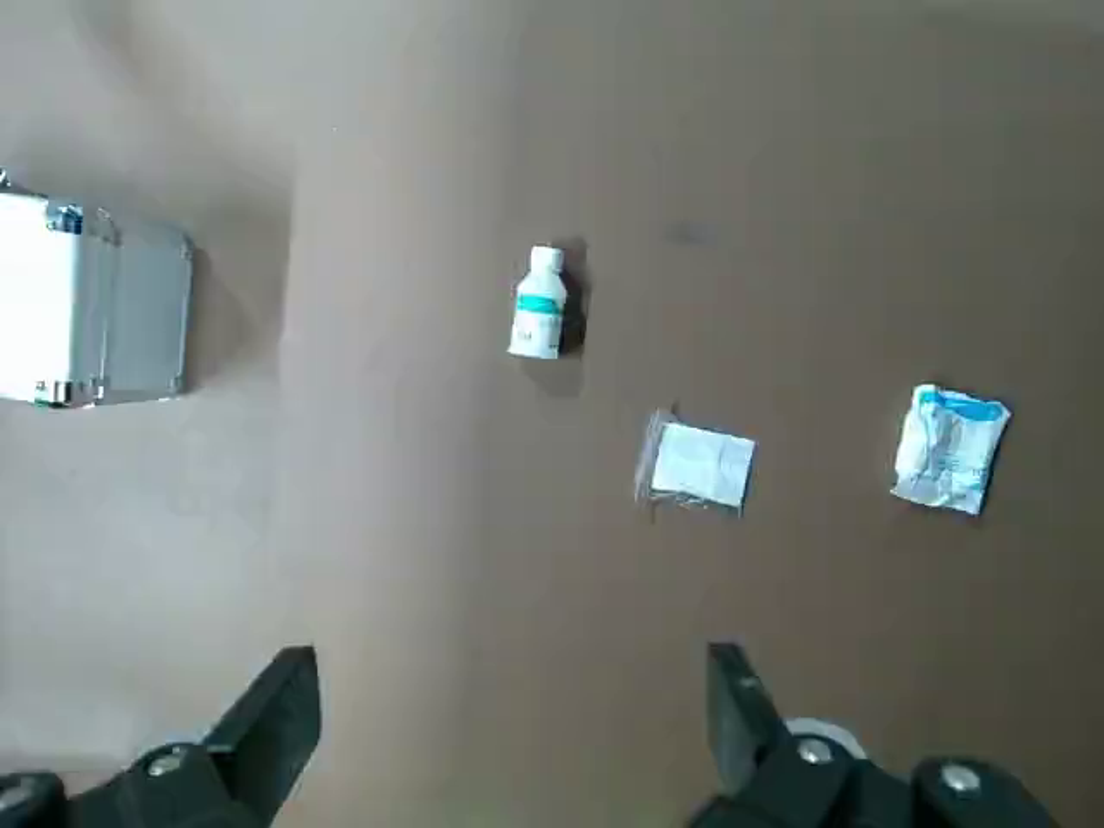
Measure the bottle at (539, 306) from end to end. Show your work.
Actual span ~ 10.1 cm
Opposite edges: (533, 358), (547, 246)
Span in pixels = sqrt((547 - 533)**2 + (358 - 246)**2) = 113 px
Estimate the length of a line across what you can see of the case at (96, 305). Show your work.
Actual span ~ 15.7 cm
Opposite edges: (96, 207), (96, 404)
Span in pixels = 404 - 207 = 197 px
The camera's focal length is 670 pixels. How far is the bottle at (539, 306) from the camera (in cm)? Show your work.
Distance = focal length * actual span / span in pixels = 670 * 10.1 / 113 = 59.9 cm
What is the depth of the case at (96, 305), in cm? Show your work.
Distance = focal length * actual span / span in pixels = 670 * 15.7 / 197 = 53.4 cm
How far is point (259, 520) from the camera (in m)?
0.675
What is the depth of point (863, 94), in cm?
60.1
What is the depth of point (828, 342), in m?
0.626
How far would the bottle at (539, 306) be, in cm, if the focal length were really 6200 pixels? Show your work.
Distance = focal length * actual span / span in pixels = 6200 * 10.1 / 113 = 554.2 cm
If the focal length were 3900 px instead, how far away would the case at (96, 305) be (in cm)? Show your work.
Distance = focal length * actual span / span in pixels = 3900 * 15.7 / 197 = 310.8 cm
